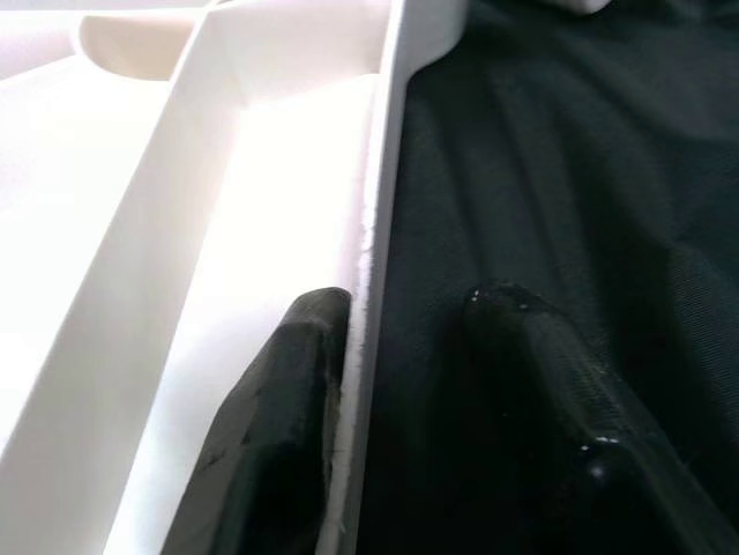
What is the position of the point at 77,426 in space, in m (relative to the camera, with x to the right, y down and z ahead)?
(-0.060, 0.030, 0.094)

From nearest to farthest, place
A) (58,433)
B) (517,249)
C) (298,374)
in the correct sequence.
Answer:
1. (298,374)
2. (58,433)
3. (517,249)

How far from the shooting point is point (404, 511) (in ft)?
0.280

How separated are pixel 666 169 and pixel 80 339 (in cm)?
14.6

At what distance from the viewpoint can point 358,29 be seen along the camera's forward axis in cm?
15.1

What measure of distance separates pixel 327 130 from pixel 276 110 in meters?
0.027

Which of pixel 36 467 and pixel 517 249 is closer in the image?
pixel 36 467

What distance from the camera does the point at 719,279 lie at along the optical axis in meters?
0.099

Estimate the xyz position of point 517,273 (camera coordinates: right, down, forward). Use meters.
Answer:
(0.035, -0.001, 0.115)

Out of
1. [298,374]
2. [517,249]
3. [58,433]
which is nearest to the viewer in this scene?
[298,374]

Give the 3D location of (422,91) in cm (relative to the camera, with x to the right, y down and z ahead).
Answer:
(1.6, -6.3, 16.0)

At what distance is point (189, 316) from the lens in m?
0.131

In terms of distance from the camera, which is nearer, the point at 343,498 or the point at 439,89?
the point at 343,498

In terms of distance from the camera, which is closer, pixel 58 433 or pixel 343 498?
pixel 343 498

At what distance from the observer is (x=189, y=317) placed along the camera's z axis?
5.13 inches

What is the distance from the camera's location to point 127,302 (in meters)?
0.111

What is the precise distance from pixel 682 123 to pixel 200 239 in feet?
0.480

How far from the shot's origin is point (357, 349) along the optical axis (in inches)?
2.99

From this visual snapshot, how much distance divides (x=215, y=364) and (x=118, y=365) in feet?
0.072

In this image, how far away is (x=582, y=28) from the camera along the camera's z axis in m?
0.168

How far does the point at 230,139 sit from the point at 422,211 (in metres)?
0.077

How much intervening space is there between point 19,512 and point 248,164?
11.4 centimetres

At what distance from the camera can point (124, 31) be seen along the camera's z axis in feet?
0.516
